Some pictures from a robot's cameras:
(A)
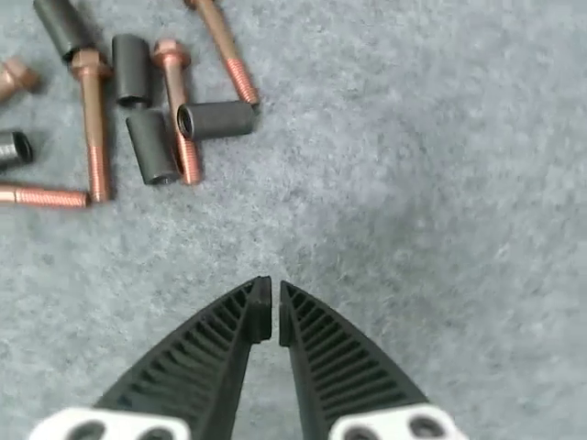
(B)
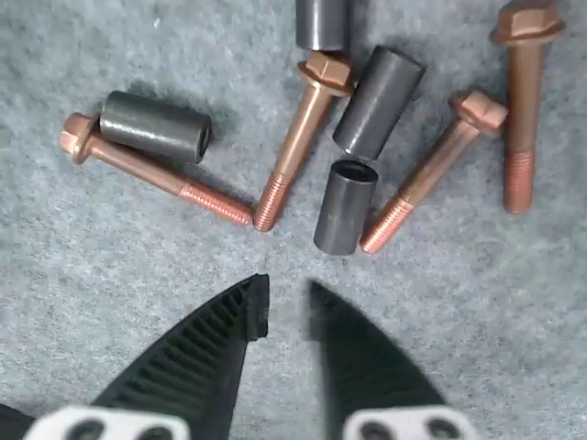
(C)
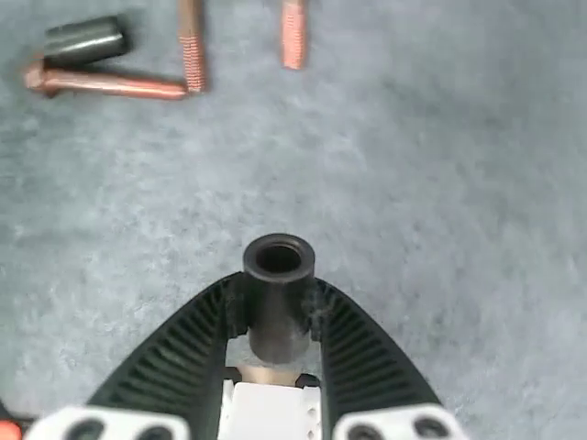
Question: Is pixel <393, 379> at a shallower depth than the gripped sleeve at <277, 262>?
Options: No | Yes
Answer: Yes

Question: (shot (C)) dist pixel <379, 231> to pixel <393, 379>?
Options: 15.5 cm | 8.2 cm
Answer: 15.5 cm

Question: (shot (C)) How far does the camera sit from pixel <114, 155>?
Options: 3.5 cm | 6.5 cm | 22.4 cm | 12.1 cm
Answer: 22.4 cm

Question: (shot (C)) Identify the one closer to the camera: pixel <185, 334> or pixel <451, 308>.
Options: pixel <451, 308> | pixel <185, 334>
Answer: pixel <185, 334>

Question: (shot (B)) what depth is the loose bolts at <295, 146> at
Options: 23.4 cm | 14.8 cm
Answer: 14.8 cm

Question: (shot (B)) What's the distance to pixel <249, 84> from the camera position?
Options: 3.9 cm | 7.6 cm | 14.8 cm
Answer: 14.8 cm

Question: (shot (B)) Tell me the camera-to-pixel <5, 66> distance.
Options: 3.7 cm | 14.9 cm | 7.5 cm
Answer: 14.9 cm

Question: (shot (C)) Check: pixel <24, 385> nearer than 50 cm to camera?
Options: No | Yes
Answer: Yes

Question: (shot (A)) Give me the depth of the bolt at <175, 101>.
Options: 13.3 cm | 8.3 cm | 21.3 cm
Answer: 21.3 cm

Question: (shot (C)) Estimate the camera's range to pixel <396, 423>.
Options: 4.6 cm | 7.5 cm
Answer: 7.5 cm

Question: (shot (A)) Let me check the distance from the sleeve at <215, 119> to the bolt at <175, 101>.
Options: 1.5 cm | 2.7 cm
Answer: 2.7 cm

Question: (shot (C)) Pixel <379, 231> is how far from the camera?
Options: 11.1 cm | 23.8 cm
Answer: 23.8 cm

